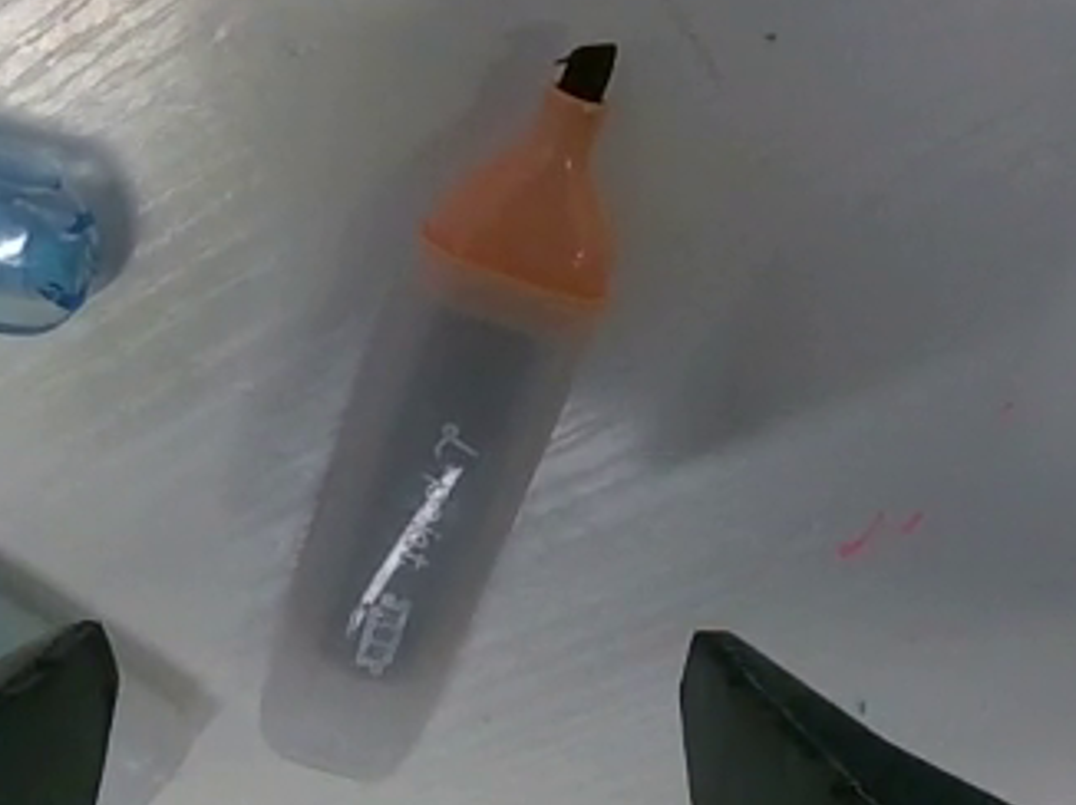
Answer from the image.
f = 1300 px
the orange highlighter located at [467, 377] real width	1.0 inches
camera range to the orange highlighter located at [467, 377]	6.2 inches
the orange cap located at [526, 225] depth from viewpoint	5.7 inches
